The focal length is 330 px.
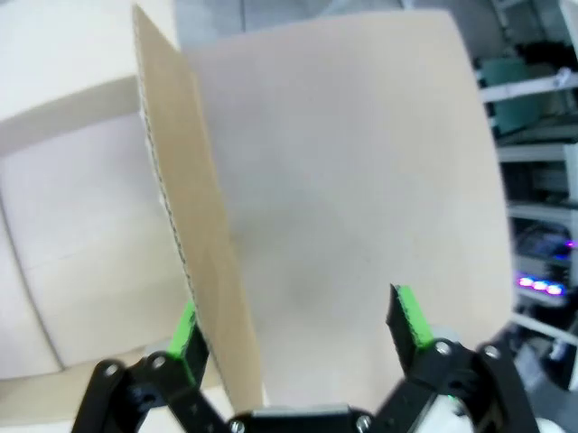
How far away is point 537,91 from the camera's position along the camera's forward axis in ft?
2.953

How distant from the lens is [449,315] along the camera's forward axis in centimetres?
47.3

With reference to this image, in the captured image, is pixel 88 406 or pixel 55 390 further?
pixel 55 390

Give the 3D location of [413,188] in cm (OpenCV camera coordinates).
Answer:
(16.5, -4.7, 41.8)

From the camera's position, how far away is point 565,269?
1079mm

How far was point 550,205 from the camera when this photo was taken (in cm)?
108.1

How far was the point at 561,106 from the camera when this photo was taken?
65.52 inches

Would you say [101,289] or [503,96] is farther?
[503,96]

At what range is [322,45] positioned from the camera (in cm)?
35.2

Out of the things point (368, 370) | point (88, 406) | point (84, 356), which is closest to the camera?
point (88, 406)

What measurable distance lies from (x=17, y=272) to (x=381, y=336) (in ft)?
1.523

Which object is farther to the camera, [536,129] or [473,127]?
[536,129]

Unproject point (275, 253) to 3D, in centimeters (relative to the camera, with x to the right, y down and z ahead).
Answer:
(-1.6, 3.2, 36.5)

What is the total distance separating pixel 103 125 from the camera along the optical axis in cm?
28.6

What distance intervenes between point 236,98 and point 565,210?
1.343m

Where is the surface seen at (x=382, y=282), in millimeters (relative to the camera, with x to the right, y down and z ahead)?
(122, 77, 419)

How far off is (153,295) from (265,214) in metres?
0.149

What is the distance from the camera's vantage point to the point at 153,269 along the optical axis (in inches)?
12.63

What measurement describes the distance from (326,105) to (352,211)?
129mm

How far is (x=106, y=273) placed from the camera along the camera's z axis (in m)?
0.304

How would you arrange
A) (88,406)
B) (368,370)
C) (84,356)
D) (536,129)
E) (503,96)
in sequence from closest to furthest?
1. (88,406)
2. (84,356)
3. (368,370)
4. (503,96)
5. (536,129)

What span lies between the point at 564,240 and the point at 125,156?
6.518 ft

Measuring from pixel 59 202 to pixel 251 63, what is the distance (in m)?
0.252
